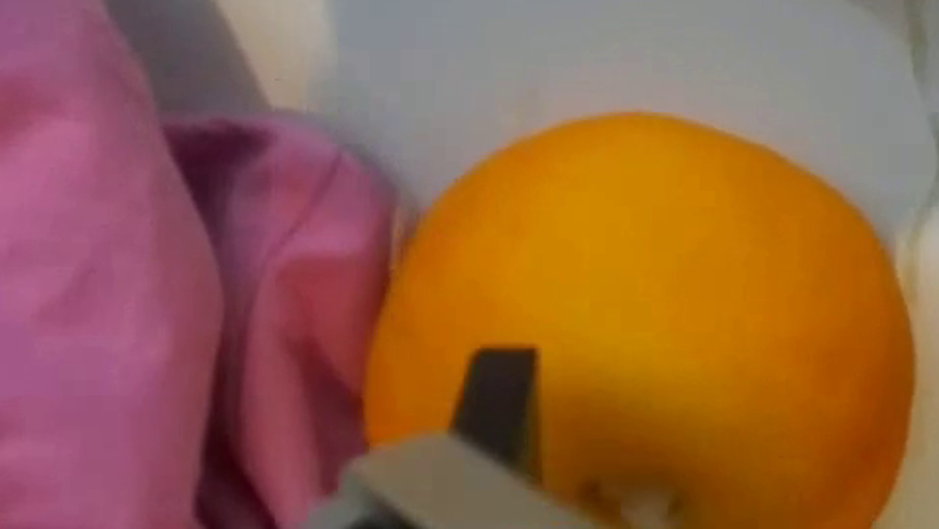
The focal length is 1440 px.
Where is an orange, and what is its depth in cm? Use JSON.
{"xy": [655, 331], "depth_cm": 19.0}
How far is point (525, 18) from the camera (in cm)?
20.2
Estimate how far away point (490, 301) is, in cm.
19.4
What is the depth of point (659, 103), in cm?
20.9
